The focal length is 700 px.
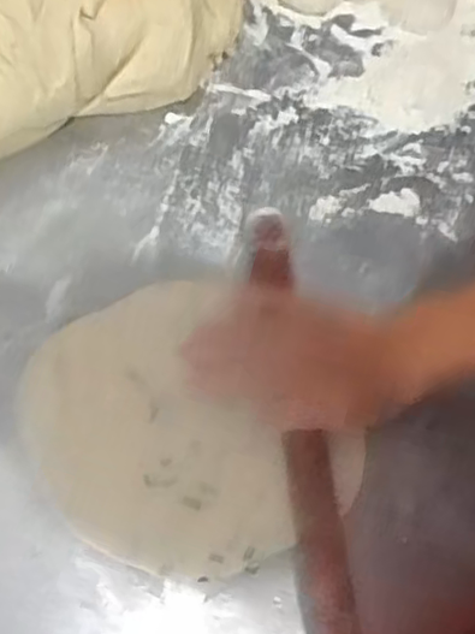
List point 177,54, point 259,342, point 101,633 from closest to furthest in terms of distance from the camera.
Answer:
point 101,633 → point 259,342 → point 177,54

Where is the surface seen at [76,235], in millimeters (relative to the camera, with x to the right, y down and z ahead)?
(-129, -63, 543)

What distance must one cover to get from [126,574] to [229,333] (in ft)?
0.60

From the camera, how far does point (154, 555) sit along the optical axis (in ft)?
1.50

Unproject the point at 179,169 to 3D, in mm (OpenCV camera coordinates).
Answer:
(-50, -120, 581)

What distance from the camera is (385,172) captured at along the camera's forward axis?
0.61m

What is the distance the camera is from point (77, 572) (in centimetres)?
45.0

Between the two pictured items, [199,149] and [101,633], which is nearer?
[101,633]

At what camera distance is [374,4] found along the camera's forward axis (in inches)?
26.02

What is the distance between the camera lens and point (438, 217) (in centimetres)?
59.1

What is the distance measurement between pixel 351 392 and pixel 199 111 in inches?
10.95

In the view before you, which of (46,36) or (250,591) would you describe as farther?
(46,36)

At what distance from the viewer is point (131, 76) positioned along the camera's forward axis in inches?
22.47

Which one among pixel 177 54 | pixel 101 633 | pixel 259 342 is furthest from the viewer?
pixel 177 54

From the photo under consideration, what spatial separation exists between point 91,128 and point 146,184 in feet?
0.24

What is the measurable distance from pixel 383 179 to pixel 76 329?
0.28 meters

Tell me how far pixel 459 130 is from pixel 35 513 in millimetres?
465

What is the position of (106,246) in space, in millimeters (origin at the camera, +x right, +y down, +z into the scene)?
(-105, -55, 545)

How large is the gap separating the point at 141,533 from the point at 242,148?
0.33 metres

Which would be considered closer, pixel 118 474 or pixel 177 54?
pixel 118 474

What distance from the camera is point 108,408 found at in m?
0.49

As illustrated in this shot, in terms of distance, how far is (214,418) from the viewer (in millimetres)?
496

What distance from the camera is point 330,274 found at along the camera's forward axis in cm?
55.7
